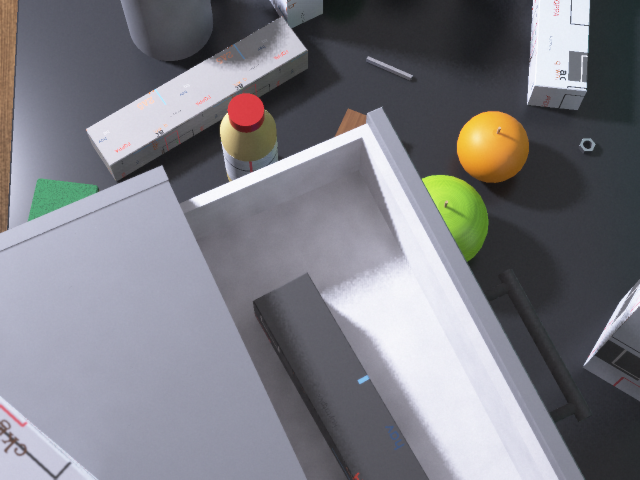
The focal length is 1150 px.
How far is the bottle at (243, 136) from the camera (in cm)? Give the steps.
Physical size ≈ 4.7 cm
Edge pixels: (221, 140), (275, 131)
Size in pixels = sqrt((275 - 221)^2 + (140 - 131)^2) = 55 px
Depth = focal length * physical size / size in pixels = 1150 * 4.7 / 55 = 98.3 cm
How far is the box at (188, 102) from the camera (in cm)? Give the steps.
Physical size ≈ 21.4 cm
Edge pixels: (100, 155), (298, 38)
Size in pixels = sqrt((298 - 100)^2 + (155 - 38)^2) = 230 px
Depth = focal length * physical size / size in pixels = 1150 * 21.4 / 230 = 107.0 cm
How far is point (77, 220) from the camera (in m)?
0.759
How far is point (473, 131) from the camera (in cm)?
102.8
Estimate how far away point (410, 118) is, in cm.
109.1
